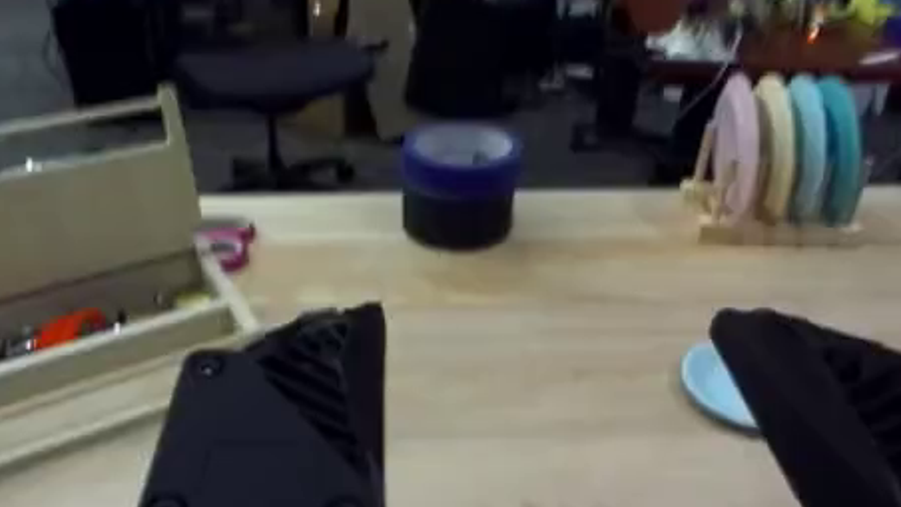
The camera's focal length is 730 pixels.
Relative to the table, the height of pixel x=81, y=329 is 3.8 centimeters.
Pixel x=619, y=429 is 0.0 centimeters above the table.
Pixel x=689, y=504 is 0.0 centimeters above the table.
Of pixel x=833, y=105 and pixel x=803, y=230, pixel x=803, y=230 is lower.
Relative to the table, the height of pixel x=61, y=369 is 3.3 centimeters.
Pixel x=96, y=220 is 8.3 centimeters above the table.
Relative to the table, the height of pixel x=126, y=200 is 9.2 centimeters.
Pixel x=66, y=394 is 1.8 centimeters above the table.
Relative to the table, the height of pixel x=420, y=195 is 4.8 centimeters.
